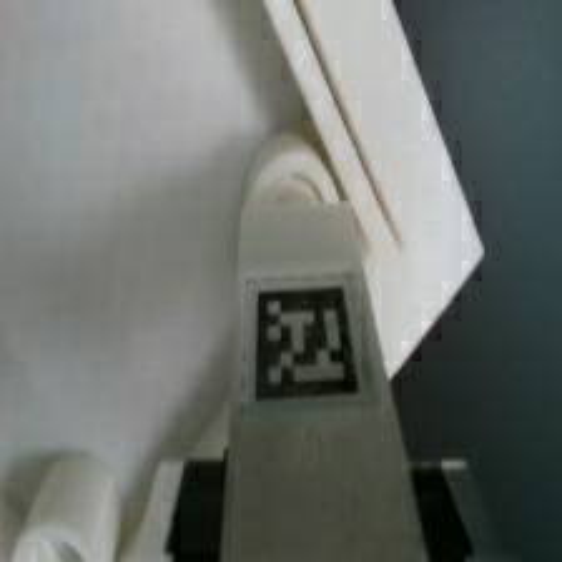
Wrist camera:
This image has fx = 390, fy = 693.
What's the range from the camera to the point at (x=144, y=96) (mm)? 139 millimeters
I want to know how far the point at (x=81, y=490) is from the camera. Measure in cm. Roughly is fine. 15 centimeters
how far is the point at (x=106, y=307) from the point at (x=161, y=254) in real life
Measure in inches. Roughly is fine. 1 inch
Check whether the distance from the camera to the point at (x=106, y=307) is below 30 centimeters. yes
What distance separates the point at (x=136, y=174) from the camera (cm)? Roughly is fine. 14 centimeters
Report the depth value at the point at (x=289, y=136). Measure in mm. 136 millimeters
